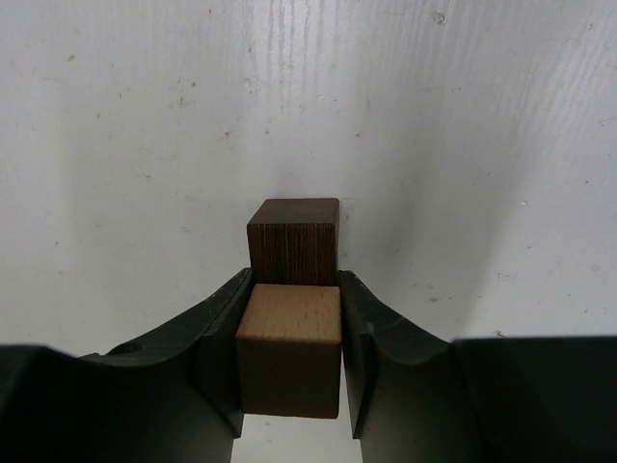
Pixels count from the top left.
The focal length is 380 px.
Input: Need depth of the pale tan cube at (289, 349) from the camera.
Output: 4.1 in
Input: What's the length of the vector from the dark brown block at (293, 241) to the pale tan cube at (289, 349)?
Output: 1.4 in
Input: From the camera's point of view, is the dark brown block at (293, 241) more than 9.9 in away? Reply YES or NO.
Output: NO
Input: What is the depth value of the point at (577, 83)?
Output: 4.8 in
Input: Is the point at (233, 295) more remote from the camera than the point at (29, 183)? Reply YES or NO.
Output: NO
Input: i need the depth for the point at (486, 313)
Output: 6.2 in
Input: Estimate how far from the lens the point at (334, 17) is.
Output: 4.8 in
